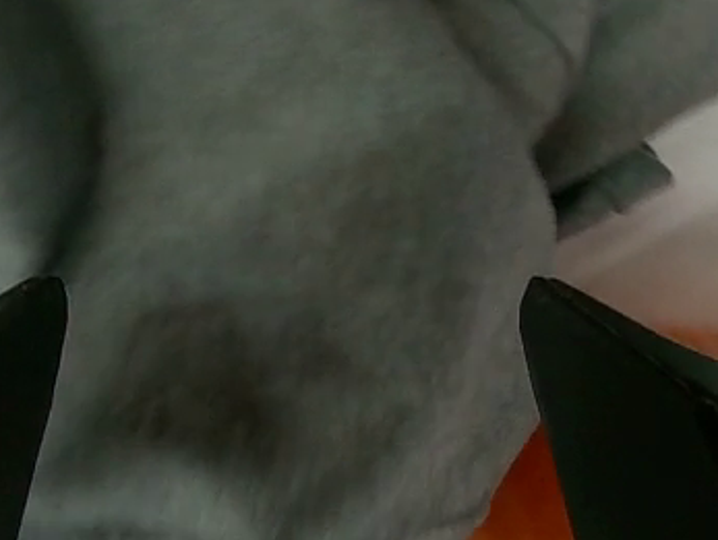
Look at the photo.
What's the distance from my viewpoint to the surface at (354,189)?
Answer:
Approximately 16.3 cm.
Length of the straight line joining the surface at (617,87) and the surface at (474,410)?
Answer:
Approximately 12.1 cm.
From this vantage point, how far off is the surface at (671,447)?
Answer:
Approximately 9.6 cm.
